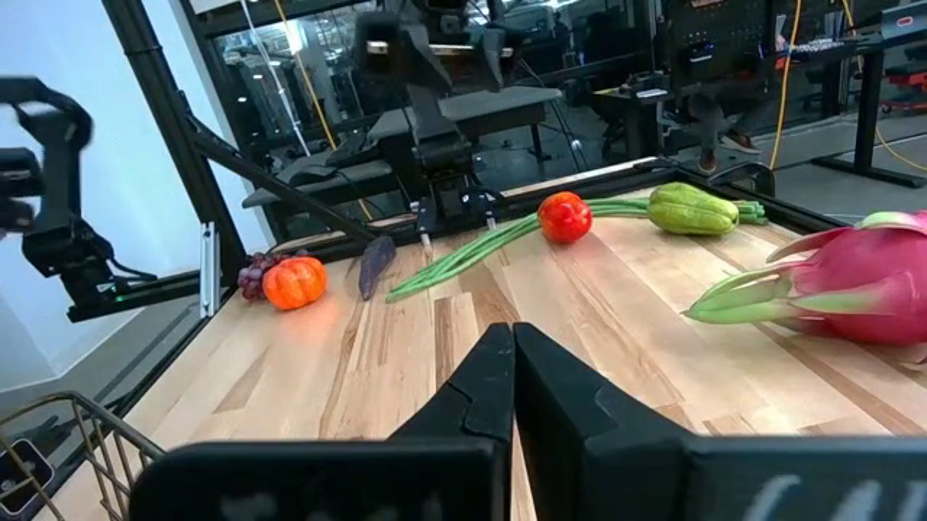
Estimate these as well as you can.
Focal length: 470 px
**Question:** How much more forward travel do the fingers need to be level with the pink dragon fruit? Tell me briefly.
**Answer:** About 18.4 cm, forward only.

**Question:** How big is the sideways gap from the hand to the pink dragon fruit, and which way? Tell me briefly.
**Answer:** Roughly 23.7 cm to the right for the pink dragon fruit.

